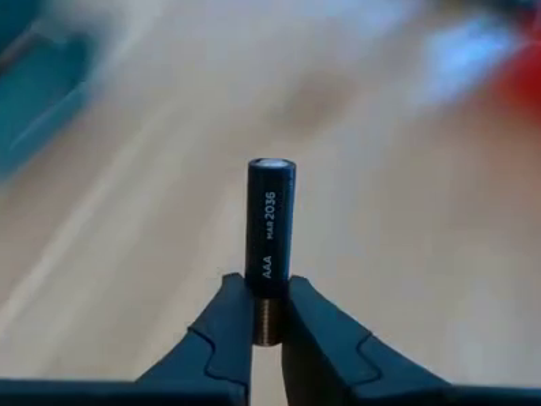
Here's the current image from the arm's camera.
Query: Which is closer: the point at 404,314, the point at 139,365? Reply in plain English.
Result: It's the point at 139,365.
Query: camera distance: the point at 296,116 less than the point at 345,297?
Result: no
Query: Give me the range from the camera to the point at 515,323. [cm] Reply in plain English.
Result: 36.2 cm.
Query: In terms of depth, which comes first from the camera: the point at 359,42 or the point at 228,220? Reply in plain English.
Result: Looks like the point at 228,220.
